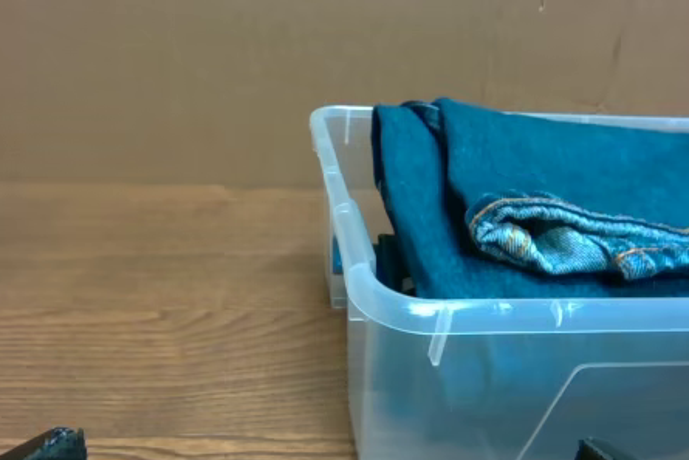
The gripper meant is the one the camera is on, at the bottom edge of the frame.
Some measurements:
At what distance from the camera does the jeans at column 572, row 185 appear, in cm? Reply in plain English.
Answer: Somewhere near 31.5 centimeters.
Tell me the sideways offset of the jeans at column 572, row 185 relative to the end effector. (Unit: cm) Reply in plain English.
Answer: 15.4 centimeters to the right.
